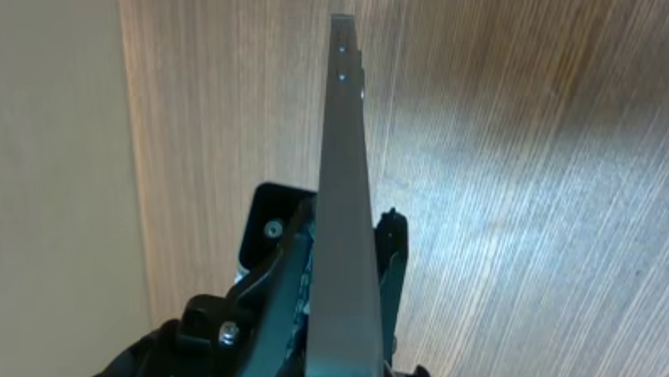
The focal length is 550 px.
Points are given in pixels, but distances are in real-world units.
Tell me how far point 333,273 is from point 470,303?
1.201ft

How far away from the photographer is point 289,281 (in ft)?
0.431

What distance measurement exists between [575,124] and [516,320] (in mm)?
160

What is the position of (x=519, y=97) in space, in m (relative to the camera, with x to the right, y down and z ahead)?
(0.112, -0.055, 0.331)

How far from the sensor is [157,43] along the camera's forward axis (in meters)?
0.488

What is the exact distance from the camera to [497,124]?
0.346 m

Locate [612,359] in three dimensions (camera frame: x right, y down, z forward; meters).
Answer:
(0.190, 0.117, 0.373)

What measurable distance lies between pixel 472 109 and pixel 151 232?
429 millimetres

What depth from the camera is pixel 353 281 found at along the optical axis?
76 millimetres

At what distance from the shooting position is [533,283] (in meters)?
0.383

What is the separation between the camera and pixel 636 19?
279 mm

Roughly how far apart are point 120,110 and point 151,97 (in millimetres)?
45

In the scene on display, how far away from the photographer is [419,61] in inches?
14.03

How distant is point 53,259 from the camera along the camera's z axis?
1.812ft

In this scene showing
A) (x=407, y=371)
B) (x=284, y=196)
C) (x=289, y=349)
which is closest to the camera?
(x=289, y=349)

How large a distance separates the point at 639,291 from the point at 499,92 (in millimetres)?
153

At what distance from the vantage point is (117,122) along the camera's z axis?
55.3 cm

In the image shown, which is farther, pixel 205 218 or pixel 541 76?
pixel 205 218

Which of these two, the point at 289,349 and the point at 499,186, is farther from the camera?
the point at 499,186

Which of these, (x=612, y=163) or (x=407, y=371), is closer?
(x=612, y=163)

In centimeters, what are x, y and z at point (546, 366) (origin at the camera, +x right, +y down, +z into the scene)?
(15.8, 13.2, 40.6)

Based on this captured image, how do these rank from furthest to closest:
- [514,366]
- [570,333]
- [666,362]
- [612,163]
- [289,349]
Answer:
[514,366]
[570,333]
[666,362]
[612,163]
[289,349]

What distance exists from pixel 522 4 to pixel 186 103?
1.024 feet
